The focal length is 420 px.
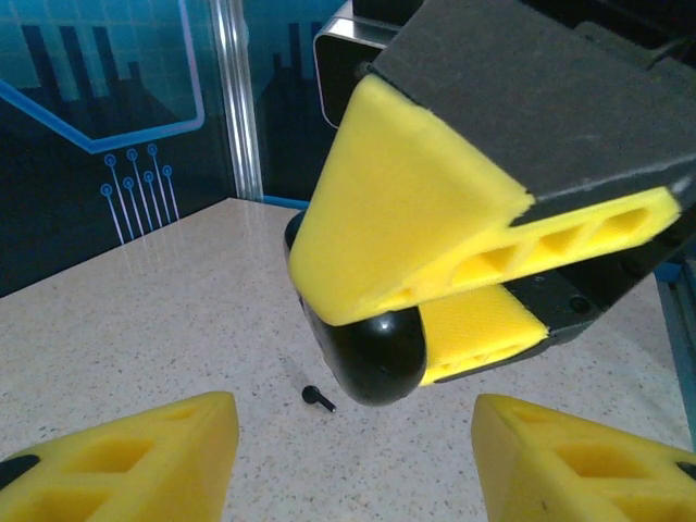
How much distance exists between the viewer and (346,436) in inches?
12.61

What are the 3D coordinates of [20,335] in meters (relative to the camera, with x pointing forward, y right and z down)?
(0.444, -0.347, 0.080)

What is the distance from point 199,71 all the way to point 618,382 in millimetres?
735

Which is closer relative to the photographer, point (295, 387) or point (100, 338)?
point (295, 387)

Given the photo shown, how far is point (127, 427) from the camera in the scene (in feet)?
0.234

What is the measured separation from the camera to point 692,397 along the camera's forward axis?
365 mm

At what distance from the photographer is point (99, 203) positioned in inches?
23.83

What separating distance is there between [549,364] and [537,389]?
38 millimetres

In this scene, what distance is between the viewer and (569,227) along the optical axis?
64mm

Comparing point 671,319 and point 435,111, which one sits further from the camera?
point 671,319

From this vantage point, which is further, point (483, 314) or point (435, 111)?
point (483, 314)

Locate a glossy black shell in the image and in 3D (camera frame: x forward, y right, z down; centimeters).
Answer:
(376, 363), at (8.0, 0.5, 2.0)

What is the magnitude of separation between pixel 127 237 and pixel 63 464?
66.8 cm

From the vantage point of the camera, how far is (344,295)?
2.74 inches

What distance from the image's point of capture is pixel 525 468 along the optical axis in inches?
2.53

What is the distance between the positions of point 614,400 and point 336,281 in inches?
14.45

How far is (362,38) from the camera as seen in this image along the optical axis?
5.43 inches

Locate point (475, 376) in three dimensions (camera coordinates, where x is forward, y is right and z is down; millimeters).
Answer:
(373, 113, 103)
